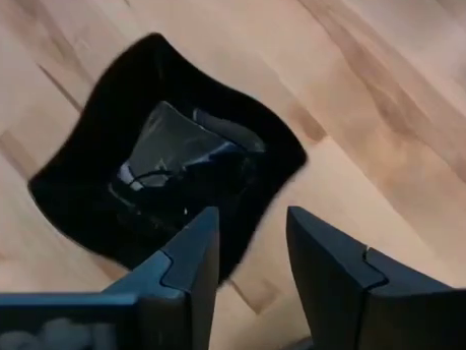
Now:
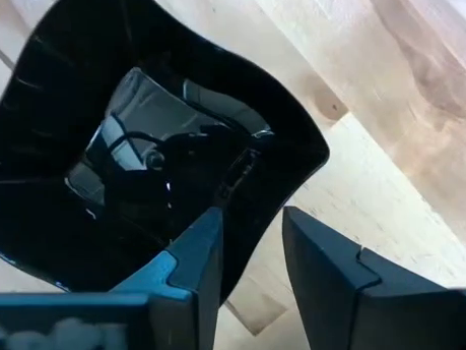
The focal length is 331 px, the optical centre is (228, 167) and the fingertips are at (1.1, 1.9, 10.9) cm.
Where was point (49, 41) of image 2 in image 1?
[110, 81]
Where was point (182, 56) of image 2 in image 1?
[197, 92]
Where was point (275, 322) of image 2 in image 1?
[276, 303]
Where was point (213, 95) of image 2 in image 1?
[219, 120]
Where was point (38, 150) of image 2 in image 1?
[93, 163]
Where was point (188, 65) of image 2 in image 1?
[201, 99]
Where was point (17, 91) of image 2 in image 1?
[86, 119]
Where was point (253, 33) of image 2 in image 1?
[254, 74]
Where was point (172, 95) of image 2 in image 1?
[190, 121]
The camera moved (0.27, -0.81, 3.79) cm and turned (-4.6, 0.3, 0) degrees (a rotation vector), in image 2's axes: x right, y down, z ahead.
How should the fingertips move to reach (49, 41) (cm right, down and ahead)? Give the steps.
Match in image 1: (110, 81)
Lens distortion: small
Without the rotation = (110, 81) rotated by (4.6, -0.3, 0) degrees = (105, 52)
Disparity in x = 105 - 49 = 56 px
Pixels from centre = 105 - 228 = -123 px
Depth = (focal length * move right - pixels from centre * move ahead) / disparity = (331 * 0.27 - (-123) * 3.79) / 56 = (89.37 - (-466.17)) / 56 = 555.54 / 56 = 9.9 cm
Right of the camera = (x - centre x) * depth / focal length = (49 - 228) * 9.9 / 331 = -5.4 cm
Down from the camera = (y - centre y) * depth / focal length = (41 - 167) * 9.9 / 331 = -3.8 cm
From the fingertips = (right, down, depth) - fingertips = (-5.4, -3.8, 9.9) - (1.1, 1.9, 10.9) = (-6.5, -5.7, -1.0) cm
Between the fingers? no
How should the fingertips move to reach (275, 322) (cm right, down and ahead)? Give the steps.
Match in image 1: (276, 303)
Lens distortion: small
Without the rotation = (276, 303) rotated by (4.6, -0.3, 0) degrees = (273, 273)
Disparity in y = 273 - 322 = -49 px
Pixels from centre = 273 - 167 = 106 px
Depth = (focal length * move down - pixels from centre * move ahead) / disparity = (331 * (-0.81) - 106 * 3.79) / (-49) = (-268.11 - 401.74) / (-49) = -669.85 / (-49) = 13.7 cm
Right of the camera = (x - centre x) * depth / focal length = (275 - 228) * 13.7 / 331 = 1.9 cm
Down from the camera = (y - centre y) * depth / focal length = (322 - 167) * 13.7 / 331 = 6.4 cm
From the fingertips = (right, down, depth) - fingertips = (1.9, 6.4, 13.7) - (1.1, 1.9, 10.9) = (0.8, 4.5, 2.8) cm
Between the fingers? no
